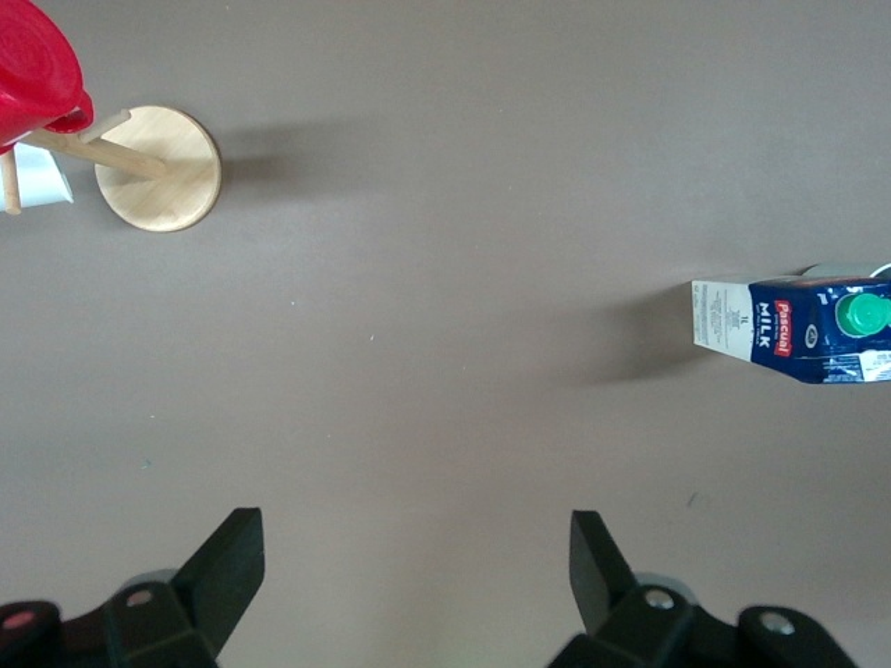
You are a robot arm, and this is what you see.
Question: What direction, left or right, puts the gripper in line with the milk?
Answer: right

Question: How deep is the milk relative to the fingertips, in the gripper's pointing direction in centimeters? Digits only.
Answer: 26.5

